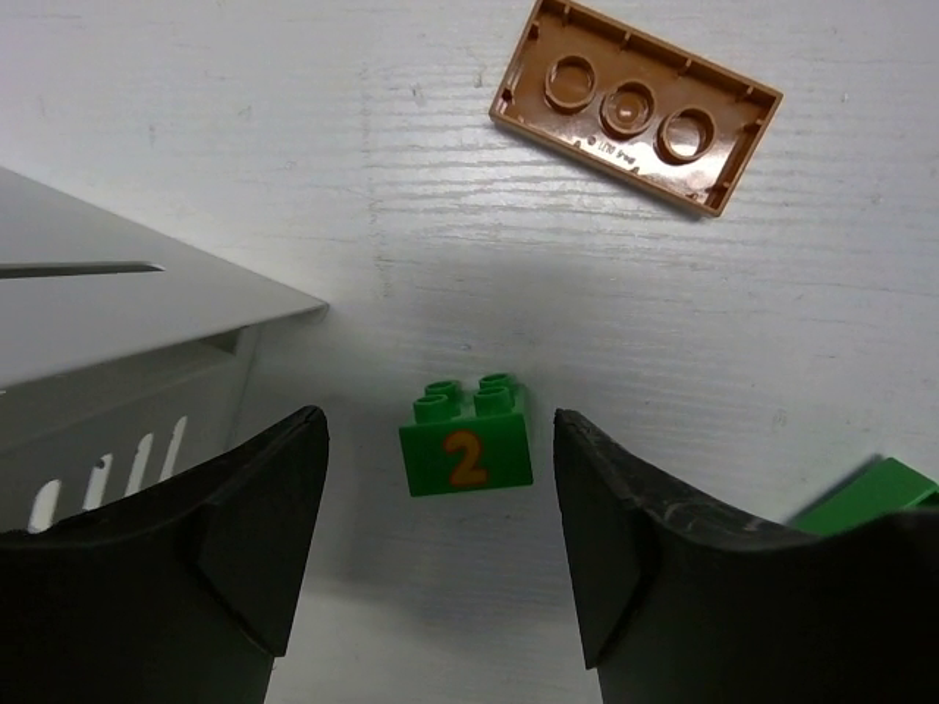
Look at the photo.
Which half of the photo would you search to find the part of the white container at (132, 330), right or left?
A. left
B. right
A
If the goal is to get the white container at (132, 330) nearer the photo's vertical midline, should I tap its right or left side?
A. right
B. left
B
